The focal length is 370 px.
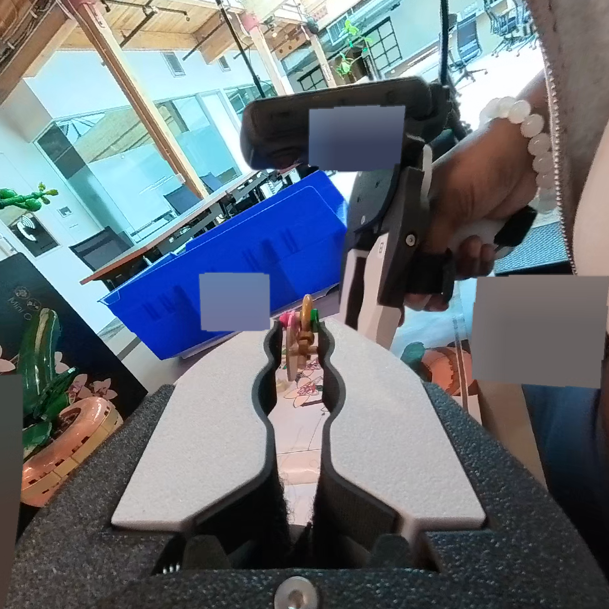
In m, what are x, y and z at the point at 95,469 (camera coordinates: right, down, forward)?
(-0.042, 0.034, 0.069)

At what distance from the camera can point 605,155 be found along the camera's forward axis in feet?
0.488

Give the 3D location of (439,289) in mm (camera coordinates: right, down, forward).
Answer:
(80, -6, 220)

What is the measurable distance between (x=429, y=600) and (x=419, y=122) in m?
0.237

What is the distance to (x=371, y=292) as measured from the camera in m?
0.218

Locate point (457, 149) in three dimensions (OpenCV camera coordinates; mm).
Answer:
(92, -91, 238)

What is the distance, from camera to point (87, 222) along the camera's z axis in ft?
16.633

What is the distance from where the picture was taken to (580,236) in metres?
0.160

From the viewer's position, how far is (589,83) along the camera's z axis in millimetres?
156

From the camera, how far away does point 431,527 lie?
59mm

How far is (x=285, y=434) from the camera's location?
9.33 inches

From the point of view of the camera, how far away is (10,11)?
13.811ft

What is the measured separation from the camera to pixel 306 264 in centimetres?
39.6

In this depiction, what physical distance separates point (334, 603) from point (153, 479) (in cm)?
4.0

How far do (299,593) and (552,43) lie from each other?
0.655ft
